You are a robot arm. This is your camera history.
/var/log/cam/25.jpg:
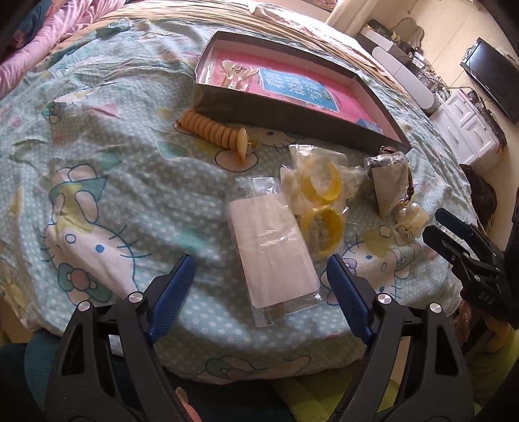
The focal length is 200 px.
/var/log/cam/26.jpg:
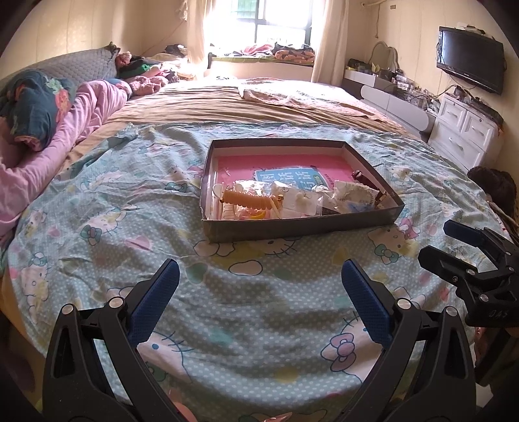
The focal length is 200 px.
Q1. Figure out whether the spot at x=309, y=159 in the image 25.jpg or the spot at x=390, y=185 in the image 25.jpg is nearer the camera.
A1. The spot at x=309, y=159 in the image 25.jpg

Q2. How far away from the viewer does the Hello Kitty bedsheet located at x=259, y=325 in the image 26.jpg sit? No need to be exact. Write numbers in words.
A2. Sixteen centimetres

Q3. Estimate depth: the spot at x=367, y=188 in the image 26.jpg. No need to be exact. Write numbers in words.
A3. Twenty-five centimetres

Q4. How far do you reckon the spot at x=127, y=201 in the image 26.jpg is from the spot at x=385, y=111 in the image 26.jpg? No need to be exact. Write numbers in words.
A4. Two hundred twenty centimetres

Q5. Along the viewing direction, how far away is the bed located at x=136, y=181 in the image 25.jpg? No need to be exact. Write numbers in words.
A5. Twelve centimetres

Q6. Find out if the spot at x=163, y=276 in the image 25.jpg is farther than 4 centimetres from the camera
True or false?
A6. True

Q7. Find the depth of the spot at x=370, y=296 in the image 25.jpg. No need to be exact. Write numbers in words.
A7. Seven centimetres

